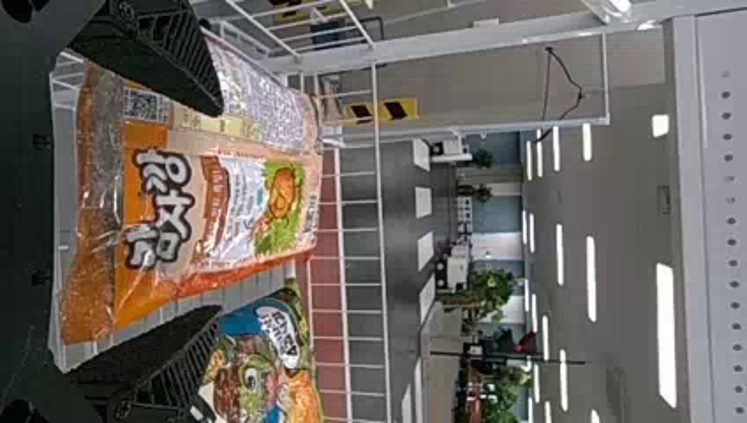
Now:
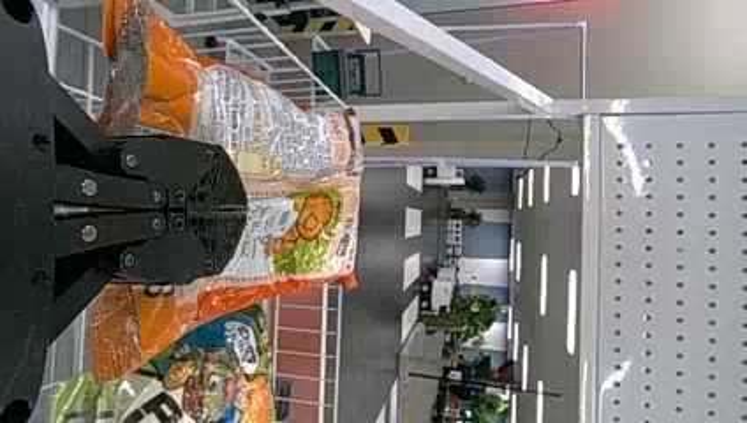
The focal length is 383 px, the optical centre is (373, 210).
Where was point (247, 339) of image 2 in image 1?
[284, 327]
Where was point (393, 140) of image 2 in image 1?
[401, 114]
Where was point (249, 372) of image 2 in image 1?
[290, 366]
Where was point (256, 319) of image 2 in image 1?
[292, 305]
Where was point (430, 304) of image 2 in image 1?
[446, 282]
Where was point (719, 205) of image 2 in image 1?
out of view
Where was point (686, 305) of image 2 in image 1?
out of view
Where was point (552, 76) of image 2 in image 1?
hidden
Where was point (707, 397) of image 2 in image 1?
out of view
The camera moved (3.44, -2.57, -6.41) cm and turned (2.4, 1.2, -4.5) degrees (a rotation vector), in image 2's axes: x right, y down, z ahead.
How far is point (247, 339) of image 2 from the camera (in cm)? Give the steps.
Same point in image 1: (284, 327)
Lens distortion: small
With the camera's turn undone = (284, 327) rotated by (-2.4, -1.2, 4.5) degrees = (265, 338)
Parallax in x = 265 - 247 = 18 px
Pixels from centre = 265 - 373 = -108 px
Depth = (focal length · move right - pixels from centre · move ahead) / parallax = (383 · 3.44 - (-108) · (-6.41)) / 18 = (1317.52 - 692.28) / 18 = 625.24 / 18 = 34.7 cm
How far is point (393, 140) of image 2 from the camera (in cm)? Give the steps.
Same point in image 1: (401, 114)
Lens distortion: small
With the camera's turn undone = (401, 114) rotated by (-2.4, -1.2, 4.5) degrees = (399, 133)
Parallax in y = 133 - 140 = -7 px, too small to triangulate
Estimated depth ≈ 208.0 cm
